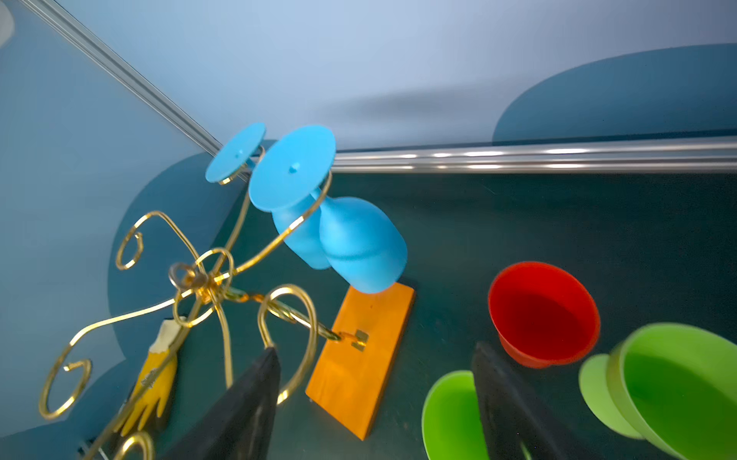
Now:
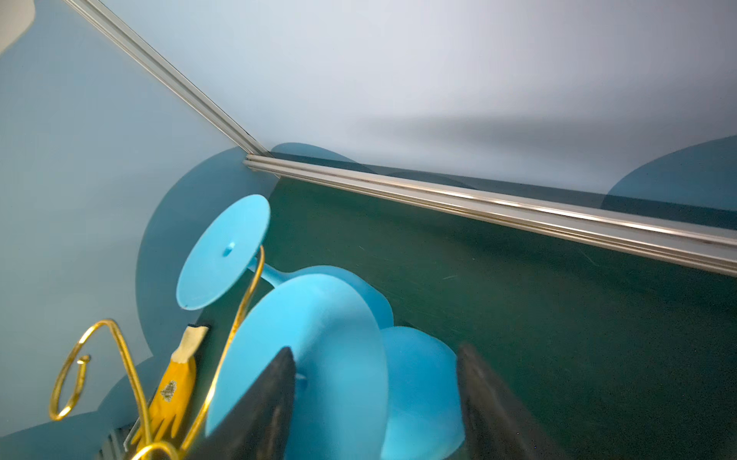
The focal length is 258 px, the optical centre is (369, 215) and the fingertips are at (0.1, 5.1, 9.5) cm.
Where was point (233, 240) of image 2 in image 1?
[241, 148]
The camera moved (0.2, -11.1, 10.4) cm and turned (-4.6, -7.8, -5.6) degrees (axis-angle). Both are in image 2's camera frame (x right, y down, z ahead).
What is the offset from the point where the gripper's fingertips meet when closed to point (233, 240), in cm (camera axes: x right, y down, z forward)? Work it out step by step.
Match in image 1: (241, 148)
Lens distortion: small, but non-square pixels can throw off triangulation
Depth by eye ≈ 17.0 cm
Right of the camera ≈ -9.0 cm
Down from the camera ≈ 1.5 cm
From the fingertips = (right, down, depth) - fingertips = (-9.0, 1.5, 17.0) - (0.1, 5.1, 9.5) = (-9.1, -3.6, 7.5) cm
Between the fingers? no
